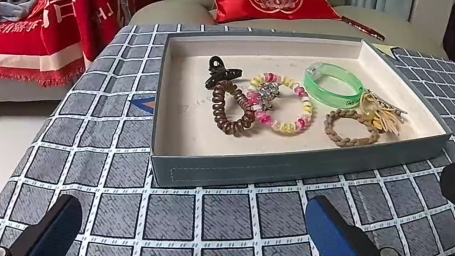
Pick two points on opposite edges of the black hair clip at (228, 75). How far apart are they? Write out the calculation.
Actual size: about 3.3 cm
Opposite edges: (209, 72), (239, 77)
Apparent size = sqrt((239 - 209)^2 + (77 - 72)^2) = 30 px
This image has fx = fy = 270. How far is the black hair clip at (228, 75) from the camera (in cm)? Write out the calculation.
Depth = focal length * actual size / apparent size = 270 * 3.3 / 30 = 29.7 cm
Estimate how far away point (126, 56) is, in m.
0.37
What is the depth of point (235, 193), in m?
0.19
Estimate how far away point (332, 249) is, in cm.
8.1
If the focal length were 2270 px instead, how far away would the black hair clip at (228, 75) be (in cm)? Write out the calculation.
Depth = focal length * actual size / apparent size = 2270 * 3.3 / 30 = 249.7 cm
